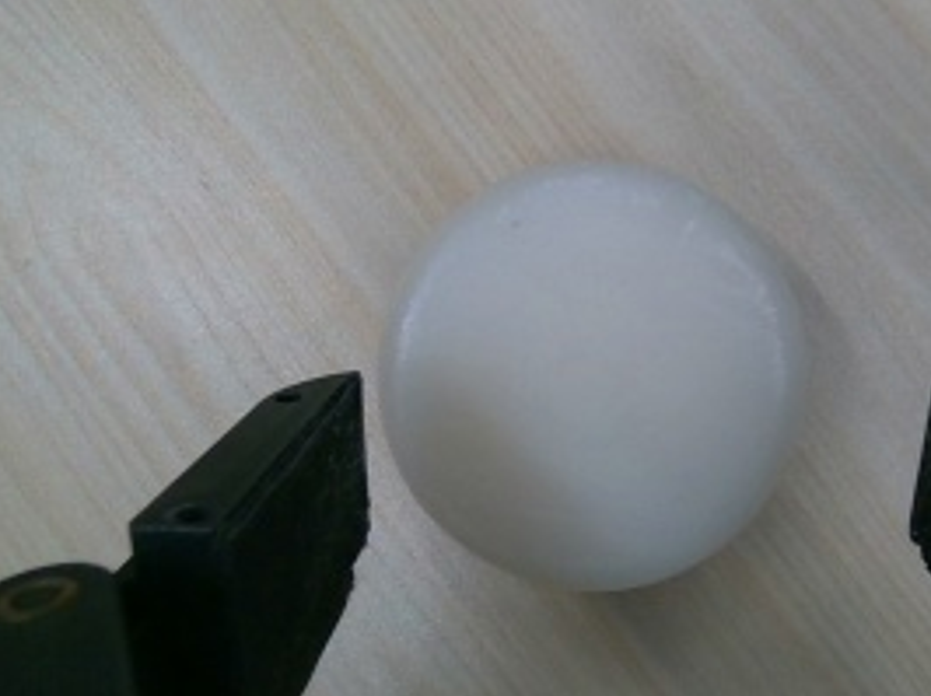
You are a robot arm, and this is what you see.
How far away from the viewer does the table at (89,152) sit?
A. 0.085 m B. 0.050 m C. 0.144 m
C
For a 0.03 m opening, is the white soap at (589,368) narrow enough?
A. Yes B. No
B
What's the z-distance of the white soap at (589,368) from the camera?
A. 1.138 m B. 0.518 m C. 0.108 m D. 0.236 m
C
